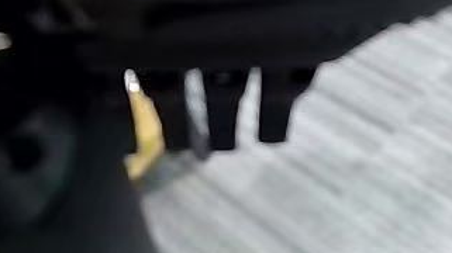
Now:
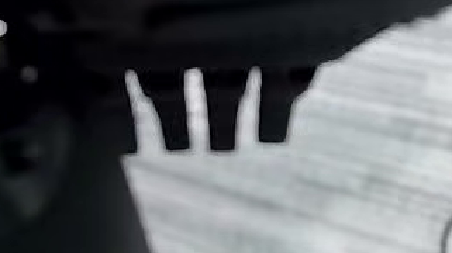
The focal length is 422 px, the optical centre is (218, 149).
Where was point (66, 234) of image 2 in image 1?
on the gripper
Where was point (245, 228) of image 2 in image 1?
out of view
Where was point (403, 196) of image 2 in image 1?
out of view
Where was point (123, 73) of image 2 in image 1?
on the gripper
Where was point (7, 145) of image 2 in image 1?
on the gripper
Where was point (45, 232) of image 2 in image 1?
on the gripper
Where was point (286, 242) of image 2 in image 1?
out of view
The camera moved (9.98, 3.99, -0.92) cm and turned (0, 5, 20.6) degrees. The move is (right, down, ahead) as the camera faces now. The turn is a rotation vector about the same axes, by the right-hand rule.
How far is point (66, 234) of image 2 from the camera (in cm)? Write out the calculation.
Same point in image 1: it moves with the camera, so can't triangulate
Depth by eye ≈ 7.6 cm
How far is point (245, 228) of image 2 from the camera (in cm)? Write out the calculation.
Same point in image 1: out of view, so can't triangulate
Depth by eye ≈ 58.0 cm
